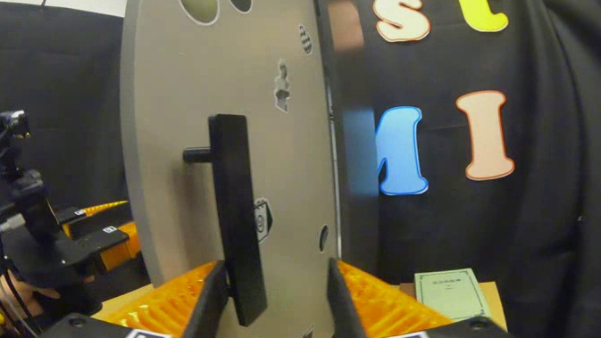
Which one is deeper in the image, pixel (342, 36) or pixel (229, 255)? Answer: pixel (342, 36)
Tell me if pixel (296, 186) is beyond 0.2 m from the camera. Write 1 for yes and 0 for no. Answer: 1
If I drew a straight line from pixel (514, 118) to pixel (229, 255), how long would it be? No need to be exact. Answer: roughly 0.92 m
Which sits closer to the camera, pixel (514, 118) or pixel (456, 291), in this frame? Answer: pixel (456, 291)
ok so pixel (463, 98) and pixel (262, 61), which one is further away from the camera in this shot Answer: pixel (463, 98)
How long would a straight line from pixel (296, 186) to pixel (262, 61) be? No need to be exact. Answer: roughly 0.14 m
